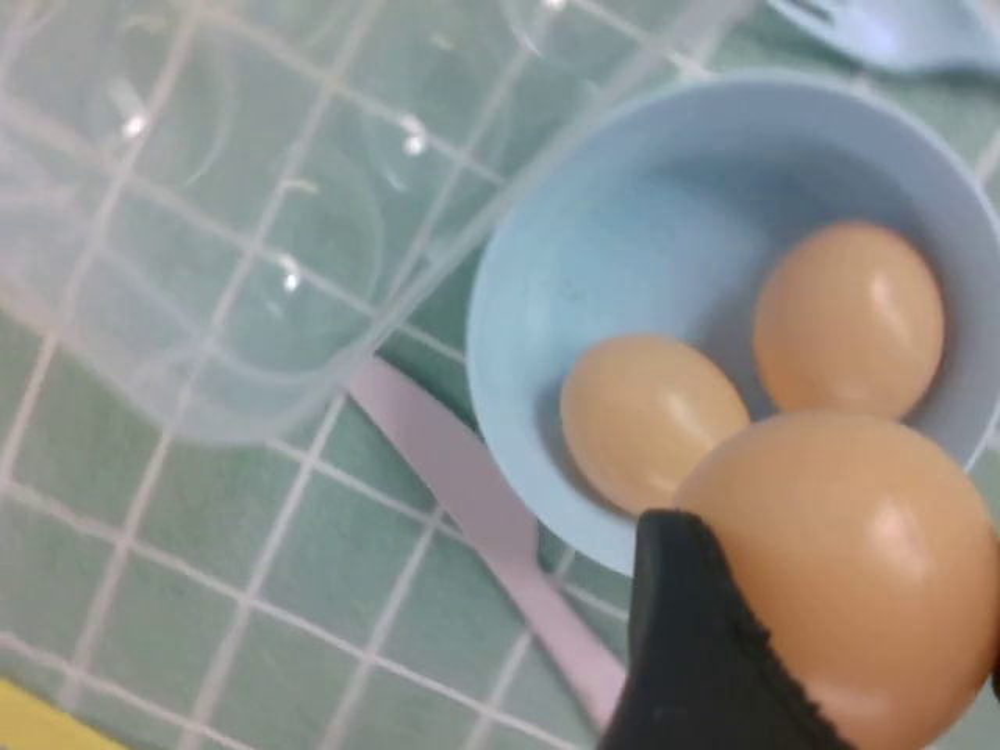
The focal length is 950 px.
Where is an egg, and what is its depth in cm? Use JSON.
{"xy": [647, 405], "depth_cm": 23.2}
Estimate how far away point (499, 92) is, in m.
0.26
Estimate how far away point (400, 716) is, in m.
0.30
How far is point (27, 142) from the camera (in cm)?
27.3
